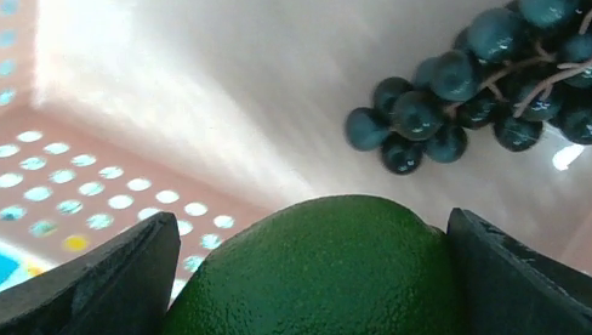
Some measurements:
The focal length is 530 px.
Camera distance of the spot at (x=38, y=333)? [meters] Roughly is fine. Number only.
0.08
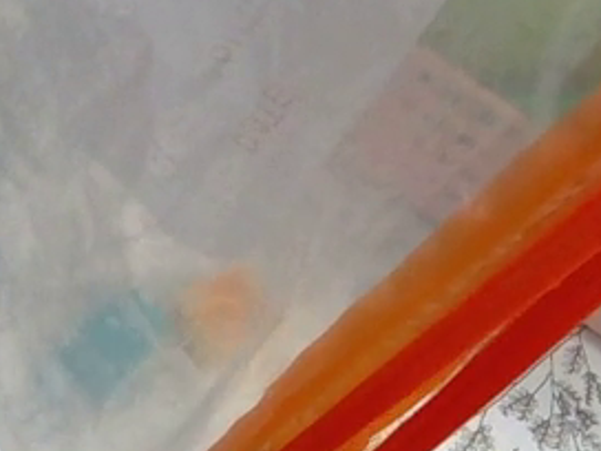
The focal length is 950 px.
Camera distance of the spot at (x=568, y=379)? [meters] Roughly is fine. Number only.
0.46
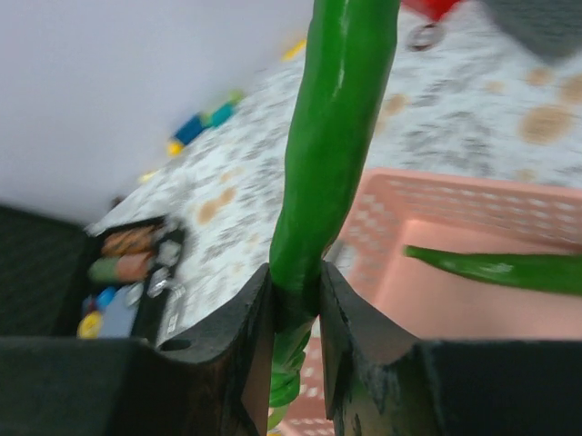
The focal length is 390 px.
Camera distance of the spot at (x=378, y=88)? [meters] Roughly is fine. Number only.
0.09
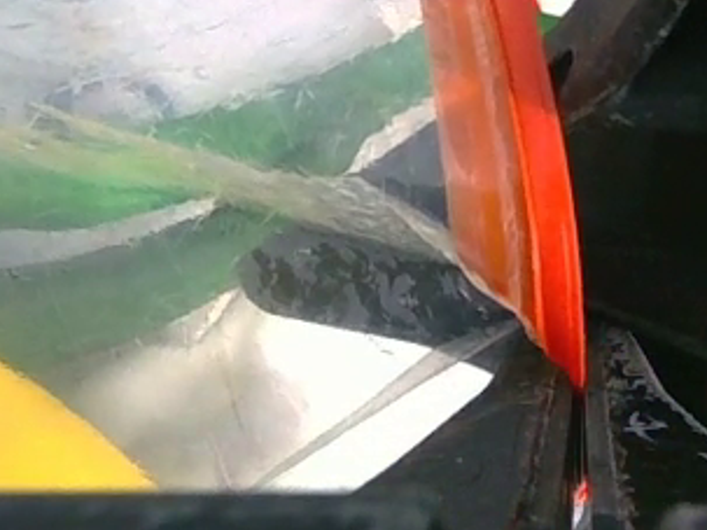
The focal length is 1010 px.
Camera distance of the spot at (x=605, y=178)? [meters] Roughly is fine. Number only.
0.13
